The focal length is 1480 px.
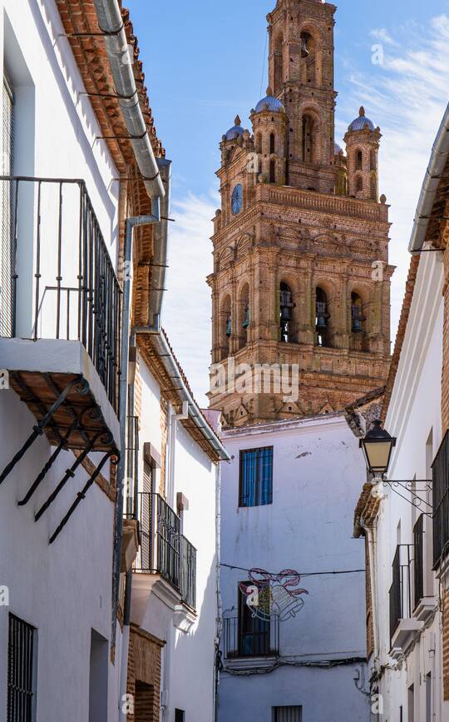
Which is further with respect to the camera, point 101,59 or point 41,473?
point 101,59

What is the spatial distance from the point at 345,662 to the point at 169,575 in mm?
15450

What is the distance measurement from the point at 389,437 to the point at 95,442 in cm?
667

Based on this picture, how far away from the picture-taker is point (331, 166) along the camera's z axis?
188ft

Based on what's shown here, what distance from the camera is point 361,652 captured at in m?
31.4

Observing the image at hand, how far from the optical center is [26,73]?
811cm

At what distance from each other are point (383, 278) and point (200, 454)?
110 ft

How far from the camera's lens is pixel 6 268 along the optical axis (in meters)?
7.68

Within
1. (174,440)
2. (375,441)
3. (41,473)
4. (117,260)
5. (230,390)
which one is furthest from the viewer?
(230,390)

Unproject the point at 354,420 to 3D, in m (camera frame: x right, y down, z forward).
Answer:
(2.56, 1.16, 29.06)

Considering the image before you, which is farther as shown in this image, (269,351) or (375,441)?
(269,351)

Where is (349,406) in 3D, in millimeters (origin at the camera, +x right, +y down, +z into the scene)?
(2398, 876, 28289)

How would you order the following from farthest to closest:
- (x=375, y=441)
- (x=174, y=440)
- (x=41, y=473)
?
(x=174, y=440) → (x=375, y=441) → (x=41, y=473)

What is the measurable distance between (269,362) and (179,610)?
35.2m

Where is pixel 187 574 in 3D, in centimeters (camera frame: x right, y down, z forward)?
(-49, 280, 1937)

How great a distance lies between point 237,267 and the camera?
183ft

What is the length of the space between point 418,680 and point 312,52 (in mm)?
45287

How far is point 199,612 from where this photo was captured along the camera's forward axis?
71.1 feet

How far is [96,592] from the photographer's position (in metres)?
10.8

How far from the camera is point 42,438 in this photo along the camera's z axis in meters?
8.22

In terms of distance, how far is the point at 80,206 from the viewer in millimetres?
7977

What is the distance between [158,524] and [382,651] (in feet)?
30.7
